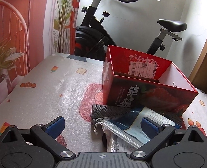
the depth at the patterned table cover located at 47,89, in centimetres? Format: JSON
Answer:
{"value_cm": 39.1}
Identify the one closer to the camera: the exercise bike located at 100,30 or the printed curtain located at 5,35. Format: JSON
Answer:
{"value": "printed curtain"}
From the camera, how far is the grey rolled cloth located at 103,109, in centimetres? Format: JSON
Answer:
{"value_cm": 32.2}
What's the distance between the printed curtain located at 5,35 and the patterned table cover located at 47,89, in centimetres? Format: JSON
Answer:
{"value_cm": 23.3}
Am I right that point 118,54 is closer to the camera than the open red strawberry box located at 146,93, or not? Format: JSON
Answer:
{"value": false}
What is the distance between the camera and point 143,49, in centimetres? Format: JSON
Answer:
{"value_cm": 123.1}
